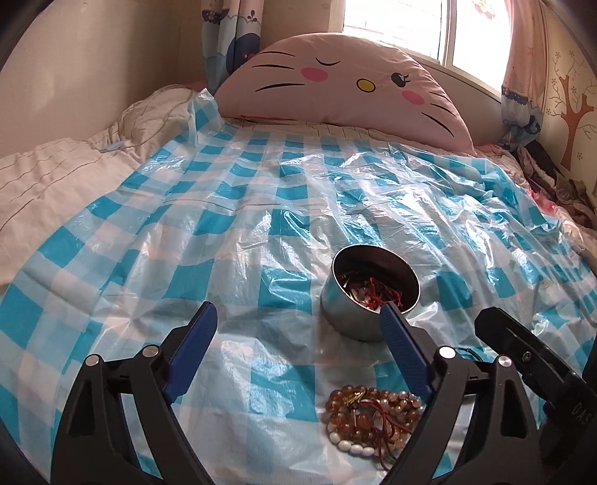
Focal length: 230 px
The range from the camera to the big pink cat-face pillow at <347, 82> is 27.1 inches.
The vector from the surface at <159, 84> to the big pink cat-face pillow at <347, 82> has a length of 32.9 inches.
Looking at the blue checked plastic sheet at <223, 209> and the round metal tin at <368, 295>, the one further back is the blue checked plastic sheet.
Along the camera's viewing axis, the surface at <229, 255> is 10.1 inches out.
Of the surface at <159, 84> and the surface at <460, 340>, the one farther from the camera is the surface at <159, 84>.
The z-distance from the camera to the surface at <130, 243> is 9.7 inches.
The surface at <171, 244> is at a depth of 10.6 inches.
